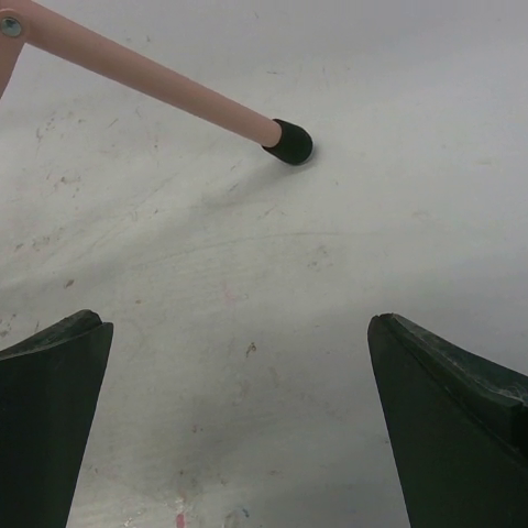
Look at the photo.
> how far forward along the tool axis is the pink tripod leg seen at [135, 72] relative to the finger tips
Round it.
Roughly 4 inches
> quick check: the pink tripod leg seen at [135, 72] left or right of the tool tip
Left
